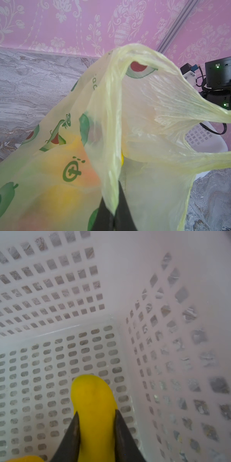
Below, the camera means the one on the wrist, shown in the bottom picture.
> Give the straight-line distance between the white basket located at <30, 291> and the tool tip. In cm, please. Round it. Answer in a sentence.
Measured at the fingertips, my distance to the white basket located at <30, 291> is 11 cm.
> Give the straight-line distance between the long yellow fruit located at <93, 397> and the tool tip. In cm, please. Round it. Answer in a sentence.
Measured at the fingertips, my distance to the long yellow fruit located at <93, 397> is 2 cm.
